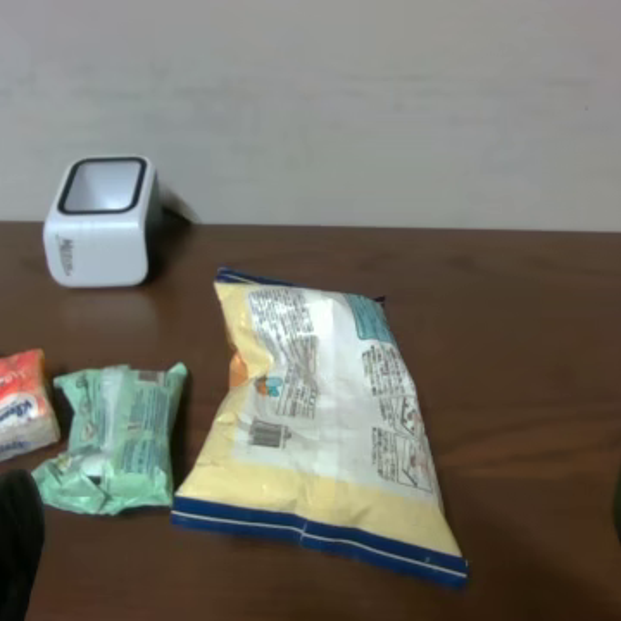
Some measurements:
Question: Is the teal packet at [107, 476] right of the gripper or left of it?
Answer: left

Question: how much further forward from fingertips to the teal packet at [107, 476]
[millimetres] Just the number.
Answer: 144

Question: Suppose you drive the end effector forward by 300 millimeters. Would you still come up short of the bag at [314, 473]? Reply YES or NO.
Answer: NO

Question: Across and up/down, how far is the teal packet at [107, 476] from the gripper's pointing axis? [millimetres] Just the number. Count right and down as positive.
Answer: [-104, 119]

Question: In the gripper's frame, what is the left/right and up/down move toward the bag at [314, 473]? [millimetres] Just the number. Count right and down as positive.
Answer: [-1, 96]

